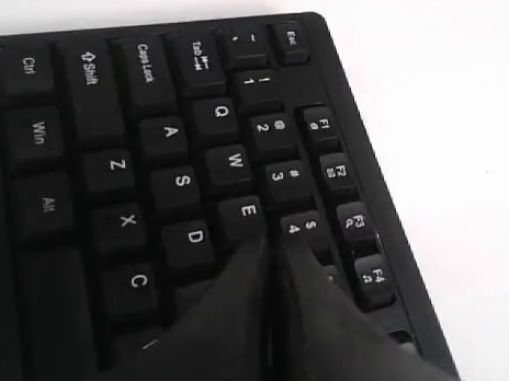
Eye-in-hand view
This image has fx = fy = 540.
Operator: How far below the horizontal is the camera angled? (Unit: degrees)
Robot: 65
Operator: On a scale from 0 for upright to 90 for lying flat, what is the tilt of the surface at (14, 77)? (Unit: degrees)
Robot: 85
